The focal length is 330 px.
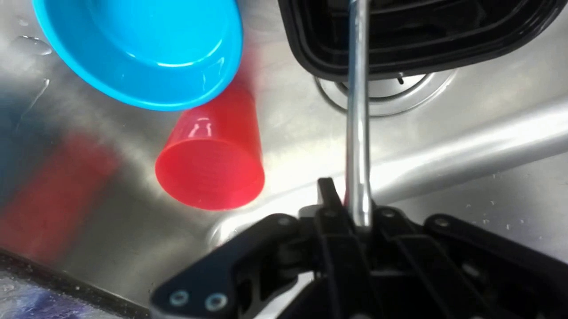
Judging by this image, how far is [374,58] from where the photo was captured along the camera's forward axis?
0.204 metres

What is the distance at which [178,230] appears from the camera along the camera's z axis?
1.206ft

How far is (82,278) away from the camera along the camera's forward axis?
0.255m

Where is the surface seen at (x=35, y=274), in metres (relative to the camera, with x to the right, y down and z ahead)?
(-0.173, 0.079, 0.228)

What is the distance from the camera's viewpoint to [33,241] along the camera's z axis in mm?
232

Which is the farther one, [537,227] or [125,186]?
[125,186]

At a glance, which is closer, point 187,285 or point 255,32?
point 187,285

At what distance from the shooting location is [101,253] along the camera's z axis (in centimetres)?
27.6

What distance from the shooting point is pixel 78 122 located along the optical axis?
0.904 feet

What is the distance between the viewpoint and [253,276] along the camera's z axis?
100mm

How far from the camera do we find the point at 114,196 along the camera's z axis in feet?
0.997

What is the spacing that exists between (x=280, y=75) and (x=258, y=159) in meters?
0.082

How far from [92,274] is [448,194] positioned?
314mm

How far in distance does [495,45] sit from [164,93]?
218 mm

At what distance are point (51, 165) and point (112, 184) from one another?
5.5 centimetres

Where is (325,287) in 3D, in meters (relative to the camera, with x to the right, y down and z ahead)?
(0.011, 0.034, 0.088)
